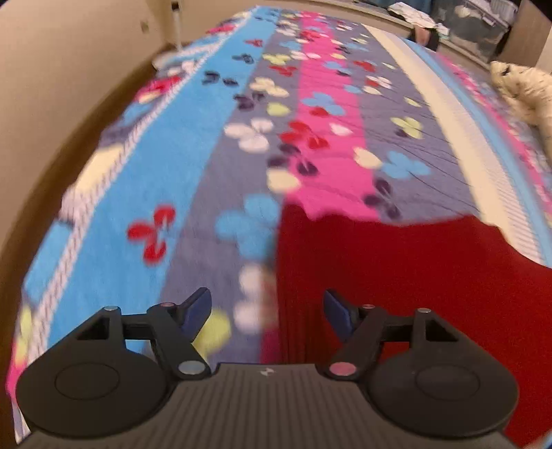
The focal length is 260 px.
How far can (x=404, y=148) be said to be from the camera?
0.368 meters

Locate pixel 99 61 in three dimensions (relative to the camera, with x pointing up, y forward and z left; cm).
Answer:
(92.4, 93.7, 92.4)

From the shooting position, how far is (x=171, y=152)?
0.304 meters

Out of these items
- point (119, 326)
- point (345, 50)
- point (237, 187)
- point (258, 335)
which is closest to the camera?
point (119, 326)

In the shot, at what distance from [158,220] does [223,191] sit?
0.258 feet

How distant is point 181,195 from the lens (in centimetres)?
27.2

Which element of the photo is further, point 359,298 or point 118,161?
point 118,161

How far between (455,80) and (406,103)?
632 mm

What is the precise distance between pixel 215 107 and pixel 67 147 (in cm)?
108.5

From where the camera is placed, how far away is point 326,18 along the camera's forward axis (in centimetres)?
86.9

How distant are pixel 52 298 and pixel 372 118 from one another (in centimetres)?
53.8

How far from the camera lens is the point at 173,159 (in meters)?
0.299

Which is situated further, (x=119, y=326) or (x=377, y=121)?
(x=377, y=121)

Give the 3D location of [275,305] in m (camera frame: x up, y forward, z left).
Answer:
(-0.066, 0.220, -0.005)

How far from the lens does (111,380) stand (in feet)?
0.155

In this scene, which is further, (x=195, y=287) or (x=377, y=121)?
(x=377, y=121)

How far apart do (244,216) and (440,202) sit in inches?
10.98

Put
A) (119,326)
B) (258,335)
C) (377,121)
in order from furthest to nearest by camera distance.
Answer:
1. (377,121)
2. (258,335)
3. (119,326)

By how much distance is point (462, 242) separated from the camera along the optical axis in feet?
0.848

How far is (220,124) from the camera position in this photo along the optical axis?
0.345m

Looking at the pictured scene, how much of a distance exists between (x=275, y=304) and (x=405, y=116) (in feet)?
1.480

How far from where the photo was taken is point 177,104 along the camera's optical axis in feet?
1.189

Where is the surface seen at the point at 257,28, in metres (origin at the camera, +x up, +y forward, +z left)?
(0.654, 0.641, 0.038)
